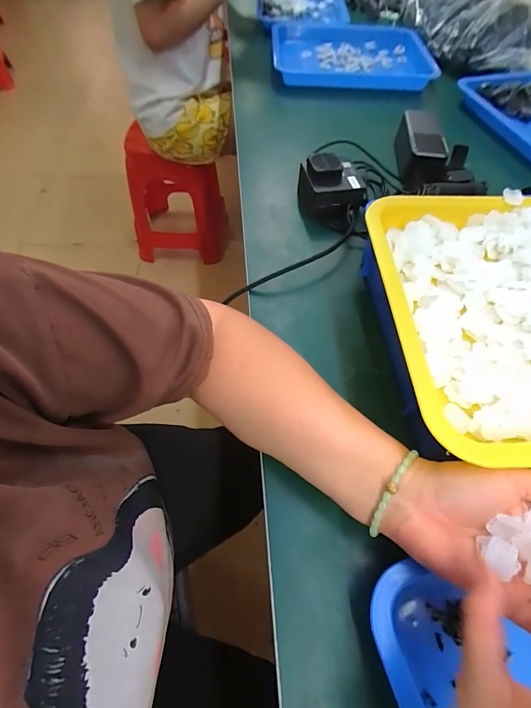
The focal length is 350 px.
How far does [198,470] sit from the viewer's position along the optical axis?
59.1cm

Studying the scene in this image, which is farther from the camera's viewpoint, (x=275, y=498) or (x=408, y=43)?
(x=408, y=43)

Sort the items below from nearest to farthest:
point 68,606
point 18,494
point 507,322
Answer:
point 18,494 → point 68,606 → point 507,322

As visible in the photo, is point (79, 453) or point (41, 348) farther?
point (79, 453)

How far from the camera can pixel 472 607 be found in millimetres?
189

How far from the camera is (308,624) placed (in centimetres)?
25.4

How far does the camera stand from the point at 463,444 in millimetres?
219

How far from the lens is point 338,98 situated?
0.68 metres

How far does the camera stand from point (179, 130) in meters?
0.91

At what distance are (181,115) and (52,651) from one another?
1.05 meters

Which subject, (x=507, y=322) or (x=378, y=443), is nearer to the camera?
(x=378, y=443)

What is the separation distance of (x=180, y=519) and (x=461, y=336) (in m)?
0.49

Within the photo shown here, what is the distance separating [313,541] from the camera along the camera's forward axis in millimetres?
287

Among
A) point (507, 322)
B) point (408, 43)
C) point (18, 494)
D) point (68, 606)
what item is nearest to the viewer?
point (18, 494)

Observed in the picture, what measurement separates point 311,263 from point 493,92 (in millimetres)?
582

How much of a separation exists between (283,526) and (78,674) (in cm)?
16.2

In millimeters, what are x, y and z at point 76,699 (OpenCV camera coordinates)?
(-117, 214, 214)

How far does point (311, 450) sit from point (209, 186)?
132.3 centimetres

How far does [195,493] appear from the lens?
579 millimetres

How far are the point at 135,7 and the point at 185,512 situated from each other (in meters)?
0.99

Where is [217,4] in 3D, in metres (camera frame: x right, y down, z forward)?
(-0.111, -0.801, 0.793)

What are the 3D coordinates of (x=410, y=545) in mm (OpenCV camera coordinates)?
(98, 129, 234)

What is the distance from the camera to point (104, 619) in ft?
0.79
